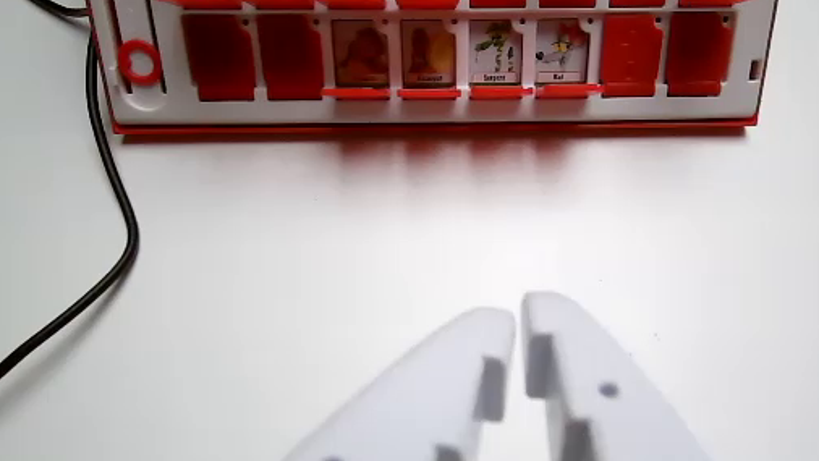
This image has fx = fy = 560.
From this vantage point, how far off is the Rat card at <560, 54>? In centimeters, please.
roughly 26.7 centimeters
From this photo, how wide is the Rat card at <560, 54>? In centimeters, please.
roughly 2.3 centimeters
